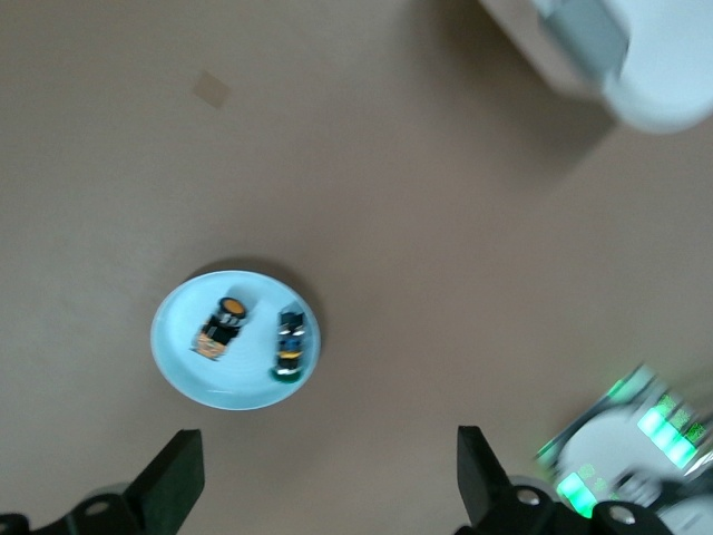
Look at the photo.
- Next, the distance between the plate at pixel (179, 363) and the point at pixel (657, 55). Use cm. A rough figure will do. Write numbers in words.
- Fifty-five centimetres
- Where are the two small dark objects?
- On the light blue plate
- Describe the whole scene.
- A round light blue plate with two small, dark, multicoloured objects rests on a plain brownish-grey surface. Black gripper fingers come in from the bottom edge, with a white, green-lit device at the lower right. A blurry white and grey object is partly visible in the upper right corner.
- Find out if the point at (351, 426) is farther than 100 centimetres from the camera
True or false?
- False
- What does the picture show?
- A gripper's black fingers are over a brownish-grey surface where a light blue plate holds two small objects.
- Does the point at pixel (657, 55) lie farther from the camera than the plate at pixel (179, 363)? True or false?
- False
